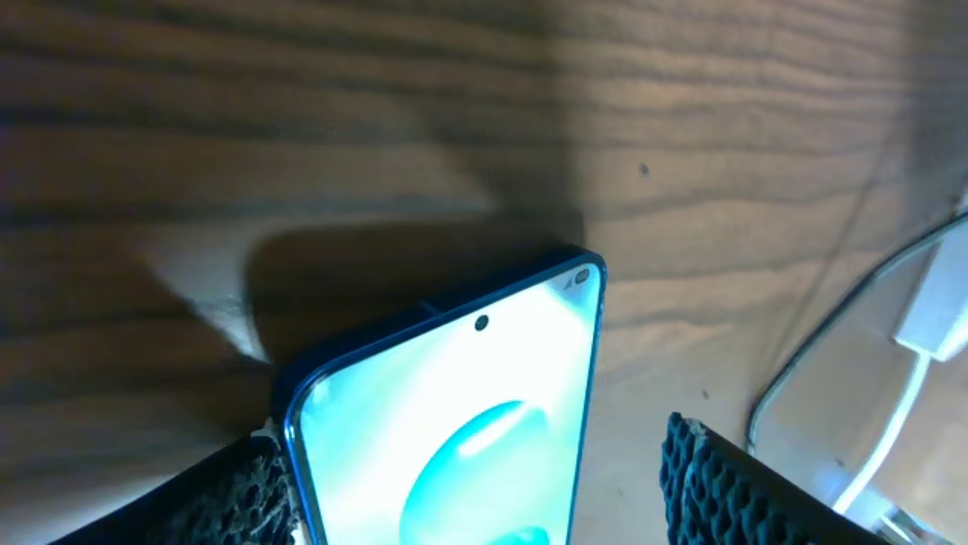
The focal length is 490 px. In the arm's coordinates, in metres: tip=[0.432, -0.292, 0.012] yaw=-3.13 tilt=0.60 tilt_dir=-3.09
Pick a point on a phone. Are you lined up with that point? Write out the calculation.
Phone: at (434, 415)
Spot straight below the gripper: (458, 419)
Error right in the picture ≈ -0.005 m
Error up in the picture ≈ 0.004 m
Picture right, in the arm's axes = (cos(yaw), sin(yaw)) = (cos(-3.13), sin(-3.13)) = (-1.000, -0.012)
Picture up, in the arm's axes = (-sin(yaw), cos(yaw)) = (0.012, -1.000)
Move = error right * picture right + error up * picture up = -0.005 * (-1.000, -0.012) + 0.004 * (0.012, -1.000) = (0.005, -0.004) m
Target = tip + move = (0.432, -0.292) + (0.005, -0.004) = (0.437, -0.296) m
Length of the move = sqrt(0.005^2 + (-0.004)^2) = 0.006 m
Lined up (within 0.02 m)? 0.006 < 0.02, so yes
